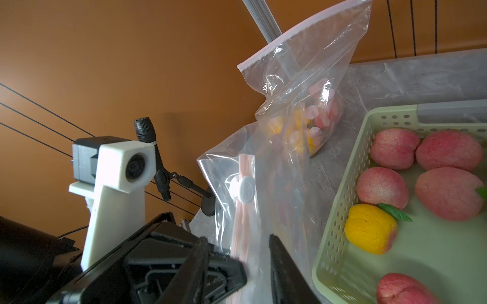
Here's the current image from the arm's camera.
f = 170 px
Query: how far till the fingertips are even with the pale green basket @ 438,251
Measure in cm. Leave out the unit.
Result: 8.6
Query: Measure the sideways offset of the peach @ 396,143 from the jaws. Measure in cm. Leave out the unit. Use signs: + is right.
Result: 25.5
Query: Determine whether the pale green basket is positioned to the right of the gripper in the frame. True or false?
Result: true
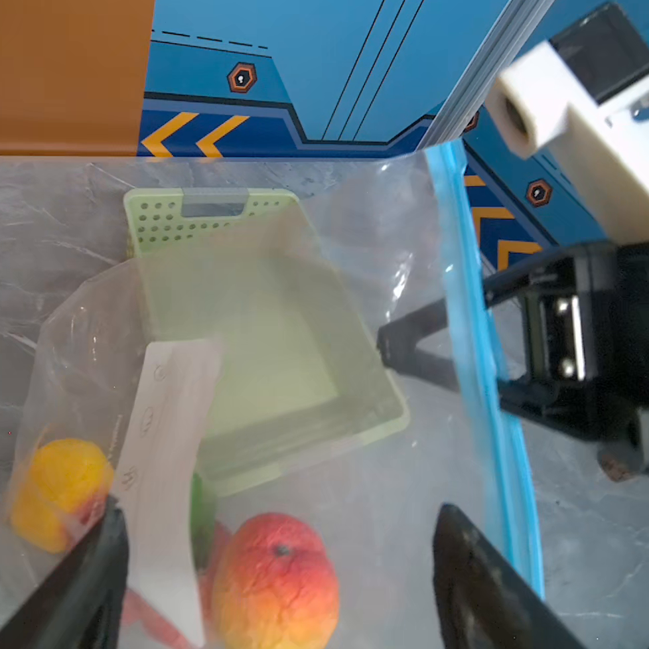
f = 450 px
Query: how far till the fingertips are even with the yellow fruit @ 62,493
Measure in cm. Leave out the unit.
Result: 14.1
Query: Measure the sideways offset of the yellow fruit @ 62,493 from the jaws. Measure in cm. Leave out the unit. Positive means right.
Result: -14.8
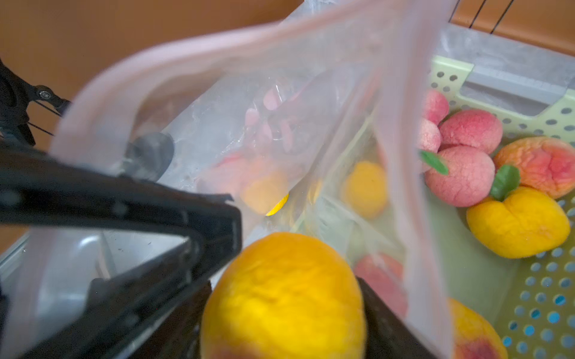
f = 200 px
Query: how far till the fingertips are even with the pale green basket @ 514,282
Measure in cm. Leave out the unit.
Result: 8.1
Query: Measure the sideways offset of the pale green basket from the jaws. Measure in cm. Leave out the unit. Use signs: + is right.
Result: 24.1
